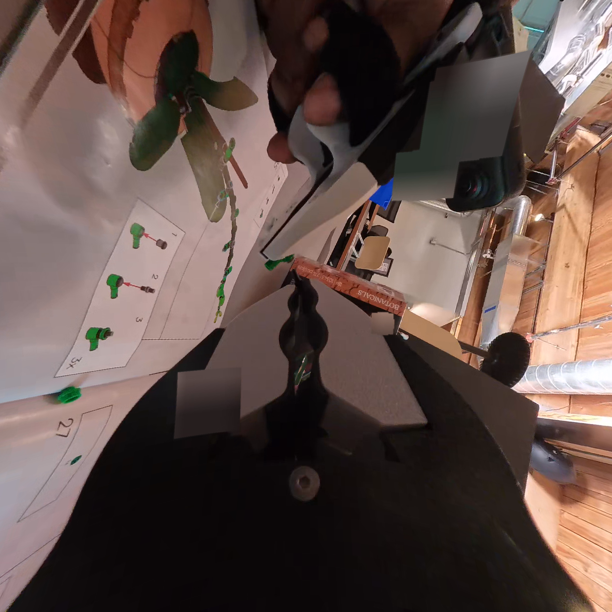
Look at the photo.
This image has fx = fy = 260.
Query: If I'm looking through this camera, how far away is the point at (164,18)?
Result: ~8.8 cm.
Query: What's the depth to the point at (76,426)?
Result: ~12.1 cm.
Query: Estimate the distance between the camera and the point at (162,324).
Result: ~15.3 cm.
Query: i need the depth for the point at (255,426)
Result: ~6.6 cm.
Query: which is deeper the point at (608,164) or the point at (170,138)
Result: The point at (608,164).
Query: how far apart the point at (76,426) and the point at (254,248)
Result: ~17.1 cm.
